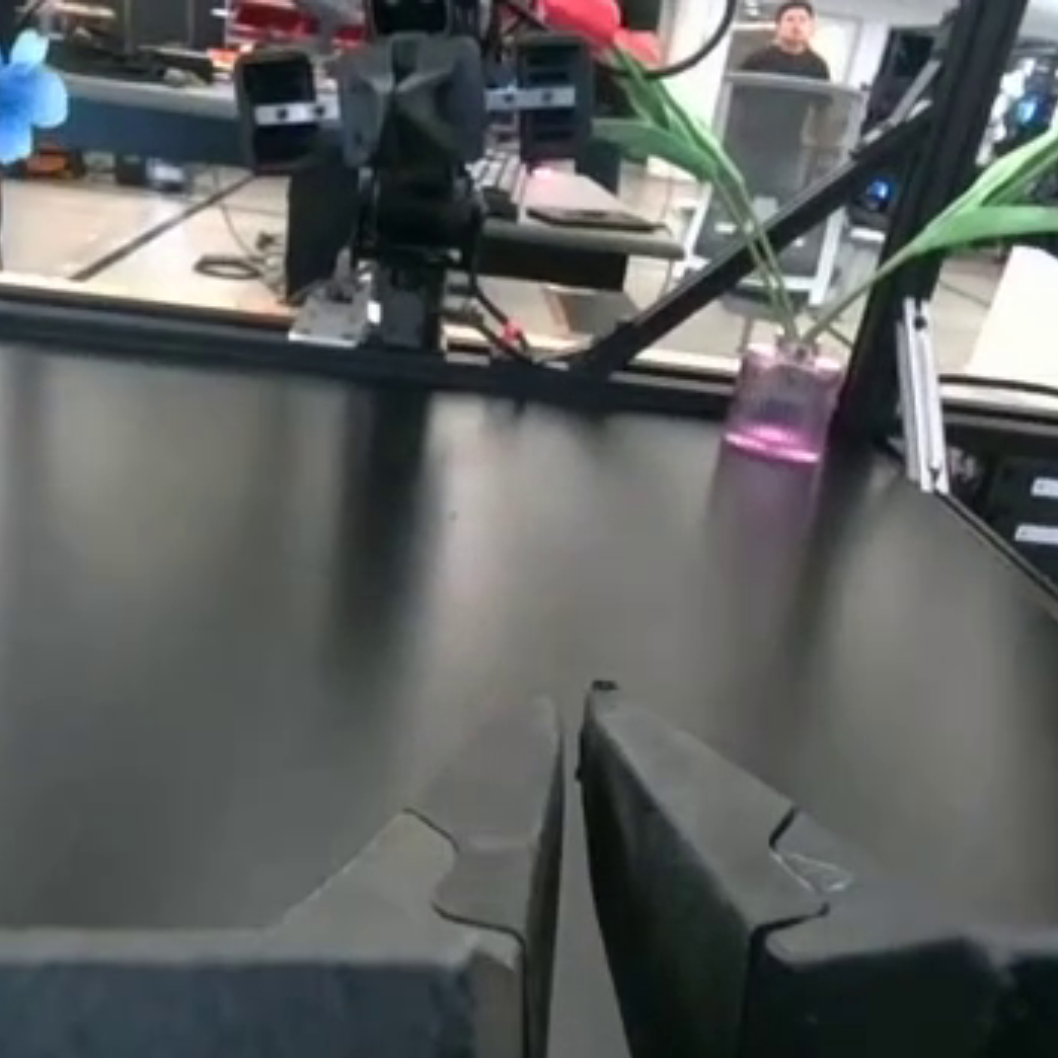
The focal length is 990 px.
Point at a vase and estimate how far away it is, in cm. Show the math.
Location: (785, 381)
Opposite edges: (736, 389), (831, 413)
Span in pixels = sqrt((831 - 736)**2 + (413 - 389)**2) = 98 px
Real span ~ 6.7 cm
Depth = focal length * real span / span in pixels = 990 * 6.7 / 98 = 67.7 cm
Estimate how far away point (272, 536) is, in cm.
48.0
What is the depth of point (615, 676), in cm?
40.9
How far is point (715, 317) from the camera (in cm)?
73.6
